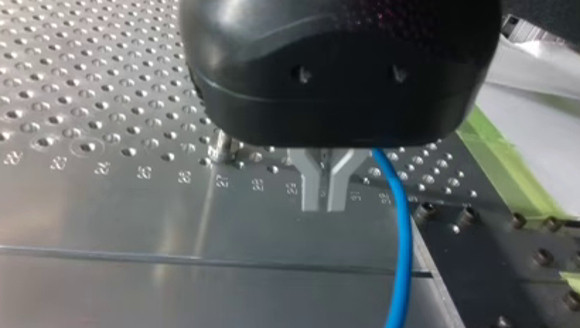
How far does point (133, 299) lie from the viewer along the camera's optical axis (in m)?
0.168

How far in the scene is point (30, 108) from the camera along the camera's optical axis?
0.239 metres

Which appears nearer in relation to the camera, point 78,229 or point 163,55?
point 78,229

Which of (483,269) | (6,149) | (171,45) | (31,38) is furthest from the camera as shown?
(171,45)

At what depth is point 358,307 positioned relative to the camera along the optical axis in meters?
0.194

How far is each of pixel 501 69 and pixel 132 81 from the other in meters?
0.445

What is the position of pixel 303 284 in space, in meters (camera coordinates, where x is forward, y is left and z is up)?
(0.195, -0.006, -0.055)

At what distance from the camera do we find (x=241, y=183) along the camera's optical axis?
0.780 feet

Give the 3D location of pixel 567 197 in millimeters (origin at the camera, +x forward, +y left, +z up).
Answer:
(329, -213, -26)

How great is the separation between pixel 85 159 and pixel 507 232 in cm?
24.8

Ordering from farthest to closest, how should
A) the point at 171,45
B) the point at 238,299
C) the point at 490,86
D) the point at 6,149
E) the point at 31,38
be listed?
the point at 490,86 → the point at 171,45 → the point at 31,38 → the point at 6,149 → the point at 238,299

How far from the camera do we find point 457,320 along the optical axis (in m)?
0.199

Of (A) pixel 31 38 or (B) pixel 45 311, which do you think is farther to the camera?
(A) pixel 31 38

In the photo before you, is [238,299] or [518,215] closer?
[238,299]

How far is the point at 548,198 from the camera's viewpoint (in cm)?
31.5

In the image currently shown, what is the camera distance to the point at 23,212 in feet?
0.607

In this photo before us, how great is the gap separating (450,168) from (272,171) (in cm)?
13.7

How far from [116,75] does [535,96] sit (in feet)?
1.449

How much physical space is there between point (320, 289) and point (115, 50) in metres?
0.227

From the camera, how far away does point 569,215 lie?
0.306 meters

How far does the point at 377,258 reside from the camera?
0.726ft

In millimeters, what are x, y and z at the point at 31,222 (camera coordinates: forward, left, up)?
(182, 109, -25)

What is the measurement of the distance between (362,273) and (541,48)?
27.34 inches
